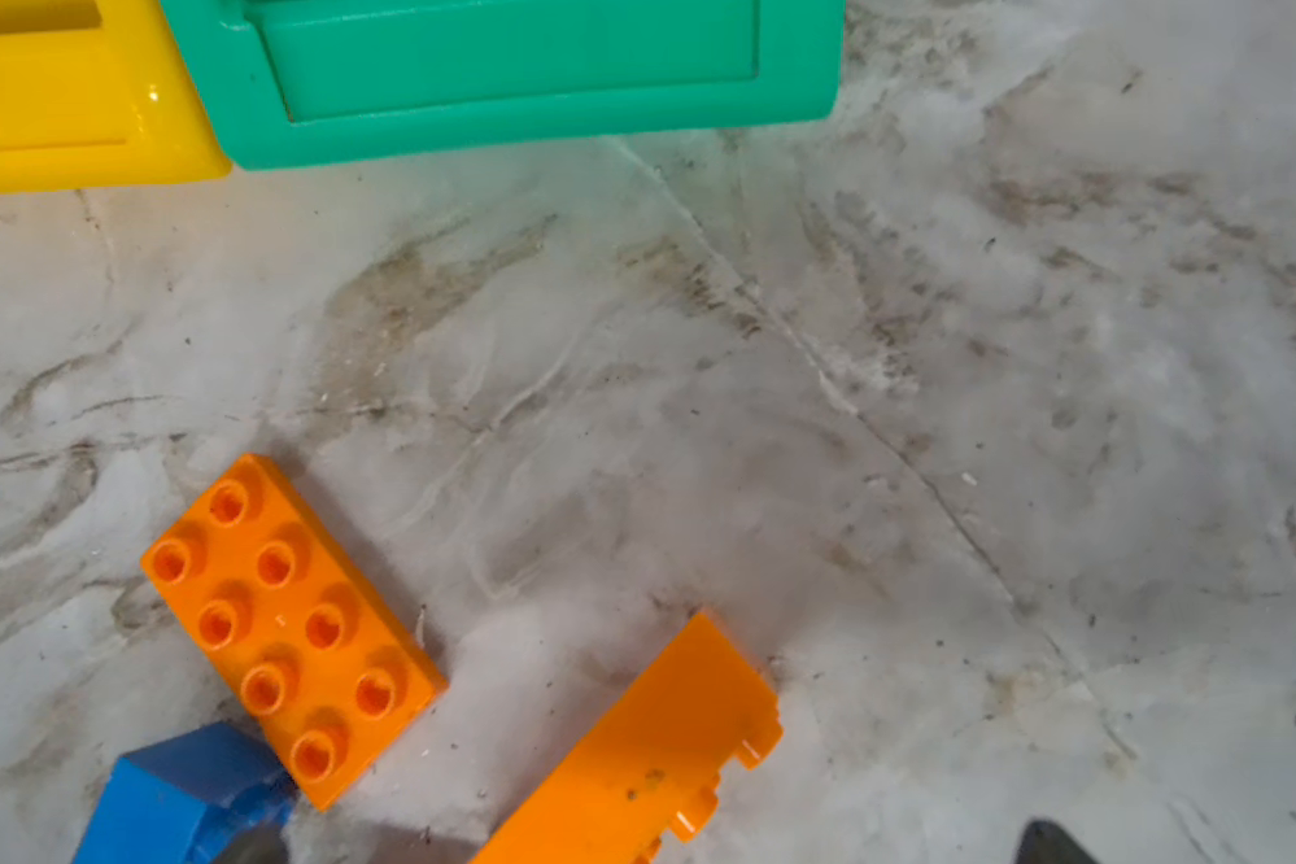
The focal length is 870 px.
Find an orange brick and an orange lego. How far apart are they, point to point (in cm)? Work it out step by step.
Orange brick: at (267, 592), depth: about 18.1 cm
Orange lego: at (631, 786), depth: about 14.8 cm
Offset in the image plane: about 8.0 cm
Depth offset = 18.1 - 14.8 = 3.3 cm
Straight-line distance = sqrt(offset in the image plane^2 + depth offset^2) = sqrt(8.0^2 + 3.3^2) = 8.7 cm
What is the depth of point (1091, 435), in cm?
17.8
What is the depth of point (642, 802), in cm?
14.7
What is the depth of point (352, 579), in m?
0.181
